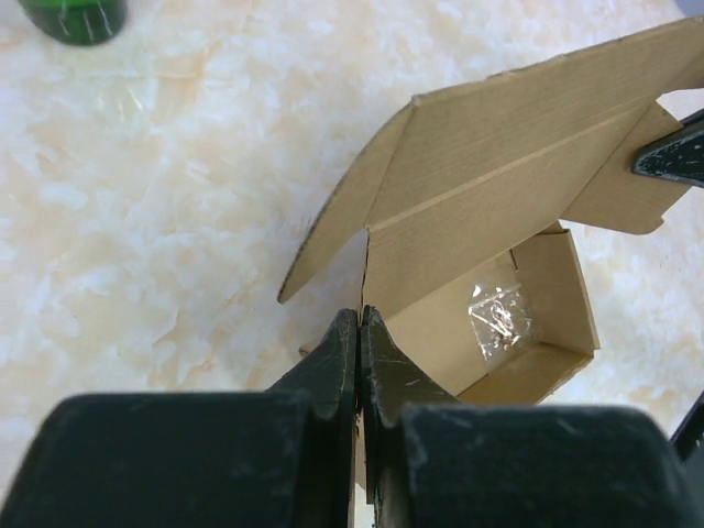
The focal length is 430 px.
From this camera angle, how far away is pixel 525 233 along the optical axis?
0.791 ft

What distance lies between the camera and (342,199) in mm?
116

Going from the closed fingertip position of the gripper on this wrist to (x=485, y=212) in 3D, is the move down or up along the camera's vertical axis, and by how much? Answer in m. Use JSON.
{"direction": "up", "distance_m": 0.041}

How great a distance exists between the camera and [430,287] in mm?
212

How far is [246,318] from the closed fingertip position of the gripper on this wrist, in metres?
0.148

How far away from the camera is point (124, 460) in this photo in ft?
0.103

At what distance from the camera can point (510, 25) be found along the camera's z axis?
1.342ft

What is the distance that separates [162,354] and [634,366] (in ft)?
1.211

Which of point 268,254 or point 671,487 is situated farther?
point 268,254

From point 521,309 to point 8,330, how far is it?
329 mm

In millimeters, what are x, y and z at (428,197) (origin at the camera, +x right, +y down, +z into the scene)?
(23, -22, 140)

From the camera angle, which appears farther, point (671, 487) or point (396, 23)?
point (396, 23)

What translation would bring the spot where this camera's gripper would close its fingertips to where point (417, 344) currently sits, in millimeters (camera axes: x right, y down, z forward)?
(38, 34, 134)

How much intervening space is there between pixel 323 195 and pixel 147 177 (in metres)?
0.118

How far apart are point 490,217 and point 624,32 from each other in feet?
1.387

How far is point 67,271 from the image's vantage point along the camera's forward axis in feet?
0.830

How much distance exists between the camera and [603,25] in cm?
45.1

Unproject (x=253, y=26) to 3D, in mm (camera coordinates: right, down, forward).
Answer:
(-80, -182, 327)

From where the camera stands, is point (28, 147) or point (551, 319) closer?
point (28, 147)

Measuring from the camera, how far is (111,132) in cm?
27.8

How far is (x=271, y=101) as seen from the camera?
12.48 inches

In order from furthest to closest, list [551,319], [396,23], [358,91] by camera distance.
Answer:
[396,23]
[358,91]
[551,319]

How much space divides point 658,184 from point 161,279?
0.953 feet

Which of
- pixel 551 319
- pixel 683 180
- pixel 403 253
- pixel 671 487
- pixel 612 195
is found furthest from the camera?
pixel 551 319

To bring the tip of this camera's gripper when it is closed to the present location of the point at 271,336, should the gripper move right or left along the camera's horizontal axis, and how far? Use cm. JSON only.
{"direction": "left", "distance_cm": 5.7}

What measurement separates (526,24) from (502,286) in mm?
278

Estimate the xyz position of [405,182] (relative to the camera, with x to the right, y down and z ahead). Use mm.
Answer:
(14, -24, 125)
